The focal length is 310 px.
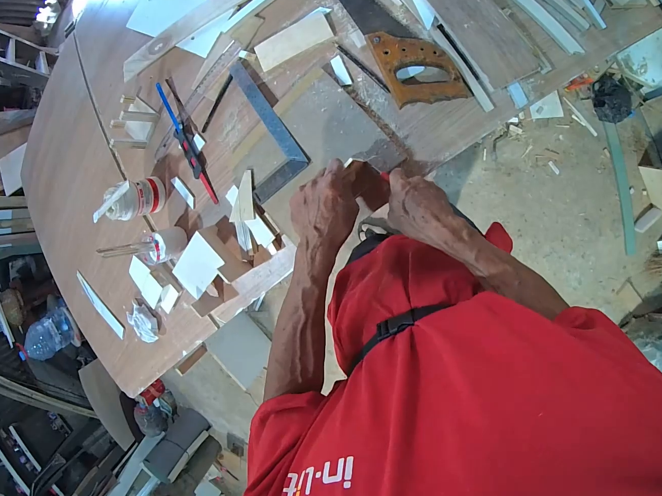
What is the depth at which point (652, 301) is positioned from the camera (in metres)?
0.979

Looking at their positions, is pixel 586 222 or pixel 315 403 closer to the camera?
pixel 315 403

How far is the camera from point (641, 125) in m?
0.792

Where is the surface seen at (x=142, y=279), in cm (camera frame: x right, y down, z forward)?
(-46.0, 7.1, 65.5)

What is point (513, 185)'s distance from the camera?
1.079 meters

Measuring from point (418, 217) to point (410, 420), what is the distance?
0.259m

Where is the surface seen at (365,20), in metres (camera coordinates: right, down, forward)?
(0.043, -0.364, 0.399)

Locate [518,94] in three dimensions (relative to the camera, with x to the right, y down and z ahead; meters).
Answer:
(0.282, -0.243, 0.377)

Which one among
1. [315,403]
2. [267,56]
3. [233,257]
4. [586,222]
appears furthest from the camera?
[586,222]

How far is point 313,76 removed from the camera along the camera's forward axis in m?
0.449

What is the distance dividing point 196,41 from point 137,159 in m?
0.309

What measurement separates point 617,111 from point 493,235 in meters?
1.059

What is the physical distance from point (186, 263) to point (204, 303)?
9.4 cm

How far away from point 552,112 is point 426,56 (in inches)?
35.04

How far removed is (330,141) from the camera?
47.1cm

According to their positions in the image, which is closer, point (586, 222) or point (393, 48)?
point (393, 48)

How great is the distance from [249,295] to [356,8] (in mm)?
567

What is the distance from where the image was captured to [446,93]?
1.286ft

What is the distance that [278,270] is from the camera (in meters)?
0.583

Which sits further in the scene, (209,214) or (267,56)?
(209,214)

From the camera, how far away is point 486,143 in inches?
41.60

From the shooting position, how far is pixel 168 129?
57.7 centimetres

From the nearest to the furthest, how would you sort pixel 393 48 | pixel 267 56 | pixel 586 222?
pixel 393 48
pixel 267 56
pixel 586 222
